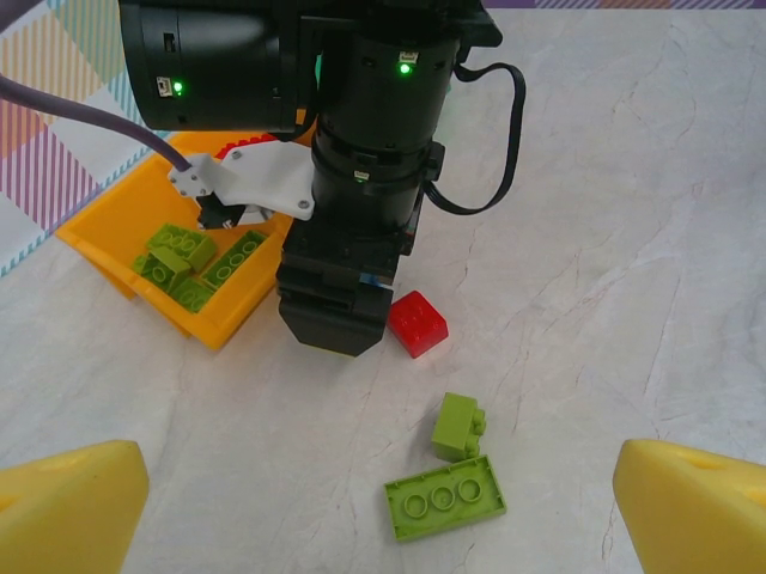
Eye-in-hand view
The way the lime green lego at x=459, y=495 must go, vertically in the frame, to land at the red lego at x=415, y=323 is up.
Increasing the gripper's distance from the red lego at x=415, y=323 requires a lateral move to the left.
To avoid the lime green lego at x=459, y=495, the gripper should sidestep left.
